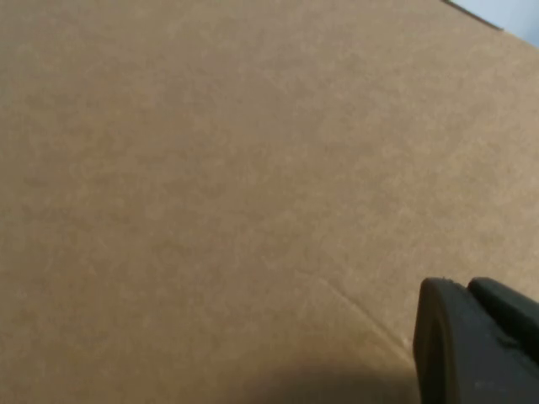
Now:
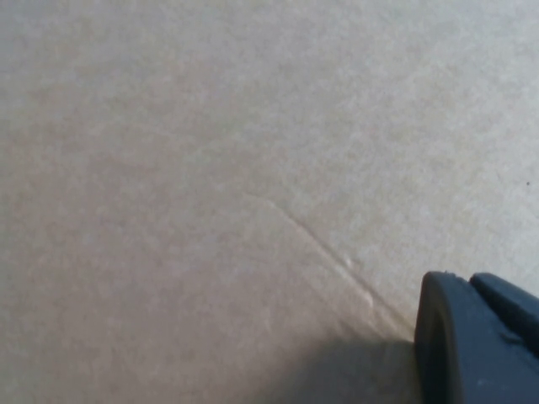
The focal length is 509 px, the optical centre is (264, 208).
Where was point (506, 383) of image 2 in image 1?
on the gripper
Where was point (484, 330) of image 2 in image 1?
on the gripper
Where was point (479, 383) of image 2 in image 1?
on the gripper
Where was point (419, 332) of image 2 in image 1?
on the gripper
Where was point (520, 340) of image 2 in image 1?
on the gripper
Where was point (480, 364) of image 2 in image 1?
on the gripper
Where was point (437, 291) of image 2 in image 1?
on the gripper
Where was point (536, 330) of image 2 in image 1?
on the gripper
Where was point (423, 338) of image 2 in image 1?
on the gripper
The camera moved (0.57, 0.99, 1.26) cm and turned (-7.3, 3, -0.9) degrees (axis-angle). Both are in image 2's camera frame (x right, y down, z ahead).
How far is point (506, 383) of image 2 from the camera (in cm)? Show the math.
In image 1: it moves with the camera, so can't triangulate
Depth ≈ 7.5 cm
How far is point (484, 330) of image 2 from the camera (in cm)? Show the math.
In image 1: it moves with the camera, so can't triangulate
Depth ≈ 9.1 cm
